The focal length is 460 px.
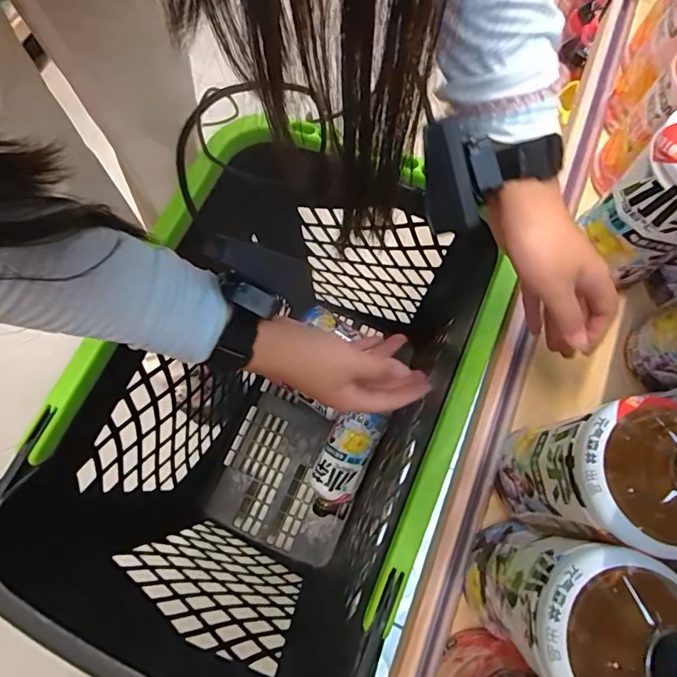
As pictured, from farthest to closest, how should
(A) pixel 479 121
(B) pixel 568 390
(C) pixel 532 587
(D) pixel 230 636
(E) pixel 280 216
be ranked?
(E) pixel 280 216
(D) pixel 230 636
(B) pixel 568 390
(A) pixel 479 121
(C) pixel 532 587

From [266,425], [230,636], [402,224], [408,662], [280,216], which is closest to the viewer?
[408,662]

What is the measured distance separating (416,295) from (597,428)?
1.700ft

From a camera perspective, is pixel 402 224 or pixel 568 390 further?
pixel 402 224

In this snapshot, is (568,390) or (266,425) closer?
(568,390)

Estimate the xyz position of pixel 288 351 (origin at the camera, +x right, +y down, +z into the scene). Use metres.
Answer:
(-0.034, 0.008, 0.325)

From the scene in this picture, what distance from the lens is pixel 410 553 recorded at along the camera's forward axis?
410 millimetres

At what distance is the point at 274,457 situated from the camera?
2.964ft

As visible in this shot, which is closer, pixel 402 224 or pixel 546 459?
pixel 546 459

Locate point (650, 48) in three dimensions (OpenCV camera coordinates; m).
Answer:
(0.315, -0.293, 0.451)

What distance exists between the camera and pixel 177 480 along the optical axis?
74.7 cm

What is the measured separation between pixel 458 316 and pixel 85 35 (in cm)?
54.1

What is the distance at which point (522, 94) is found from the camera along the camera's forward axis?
0.872ft

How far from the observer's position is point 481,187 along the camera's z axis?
289 millimetres

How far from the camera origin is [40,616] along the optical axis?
0.408m

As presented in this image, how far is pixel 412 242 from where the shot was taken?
639 mm

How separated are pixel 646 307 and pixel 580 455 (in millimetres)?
300

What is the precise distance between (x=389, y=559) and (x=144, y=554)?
1.189 ft

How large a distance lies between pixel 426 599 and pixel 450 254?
41.3cm

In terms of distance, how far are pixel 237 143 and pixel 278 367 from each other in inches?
13.21

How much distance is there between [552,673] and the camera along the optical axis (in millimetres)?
225

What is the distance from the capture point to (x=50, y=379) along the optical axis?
4.513 ft

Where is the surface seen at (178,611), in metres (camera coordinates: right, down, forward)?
(-0.176, 0.303, 0.526)
